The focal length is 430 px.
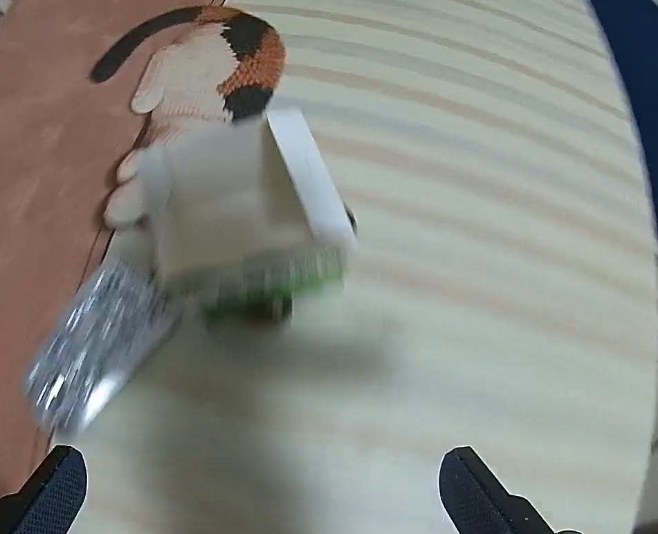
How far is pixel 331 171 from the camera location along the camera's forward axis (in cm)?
31.2

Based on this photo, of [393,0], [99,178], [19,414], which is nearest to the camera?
[19,414]

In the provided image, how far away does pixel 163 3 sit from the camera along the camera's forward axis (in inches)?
14.78

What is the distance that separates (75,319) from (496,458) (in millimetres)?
308

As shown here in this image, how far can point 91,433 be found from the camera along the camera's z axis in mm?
241

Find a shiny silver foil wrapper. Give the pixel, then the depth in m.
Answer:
(102, 342), 0.261 m

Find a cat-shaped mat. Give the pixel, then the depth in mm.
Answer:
[220, 65], 344 mm

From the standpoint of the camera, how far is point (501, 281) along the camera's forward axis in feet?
0.962

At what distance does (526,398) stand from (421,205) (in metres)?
0.154

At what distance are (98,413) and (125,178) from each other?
17.8cm

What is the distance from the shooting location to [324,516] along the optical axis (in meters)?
0.235

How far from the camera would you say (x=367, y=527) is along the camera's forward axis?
235mm

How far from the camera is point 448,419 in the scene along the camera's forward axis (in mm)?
260

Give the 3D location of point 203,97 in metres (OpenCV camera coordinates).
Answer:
(-0.098, -0.145, 0.331)

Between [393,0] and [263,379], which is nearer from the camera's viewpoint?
[263,379]

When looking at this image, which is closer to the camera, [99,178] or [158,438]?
[158,438]

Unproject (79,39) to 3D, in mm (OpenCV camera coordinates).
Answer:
(-247, -257, 359)

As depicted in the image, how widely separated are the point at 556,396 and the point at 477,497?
0.227m

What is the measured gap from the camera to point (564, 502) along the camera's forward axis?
24.5cm
